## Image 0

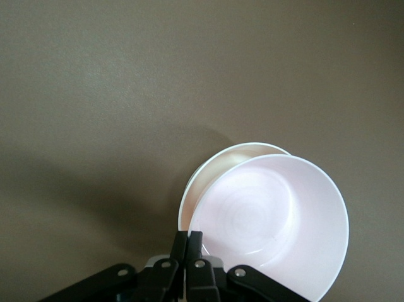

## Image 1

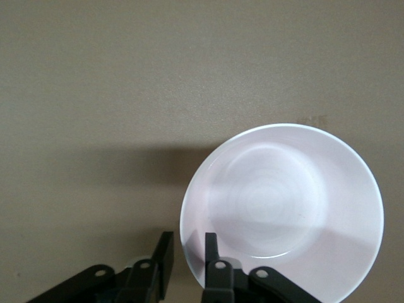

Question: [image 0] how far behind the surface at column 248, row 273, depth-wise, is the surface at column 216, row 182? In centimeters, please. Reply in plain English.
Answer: Measured from the camera, the surface at column 216, row 182 sits behind the surface at column 248, row 273 by 6 centimeters.

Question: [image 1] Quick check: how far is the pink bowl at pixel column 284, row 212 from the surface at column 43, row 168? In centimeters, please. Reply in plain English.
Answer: In the real scene, the pink bowl at pixel column 284, row 212 and the surface at column 43, row 168 are separated by 19 centimeters, point to point.

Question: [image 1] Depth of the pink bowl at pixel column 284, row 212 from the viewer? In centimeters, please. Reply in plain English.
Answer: The pink bowl at pixel column 284, row 212 lies at roughly 19 centimeters from the camera.

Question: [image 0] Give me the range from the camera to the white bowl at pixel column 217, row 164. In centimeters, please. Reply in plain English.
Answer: The range from the camera to the white bowl at pixel column 217, row 164 is 21 centimeters.

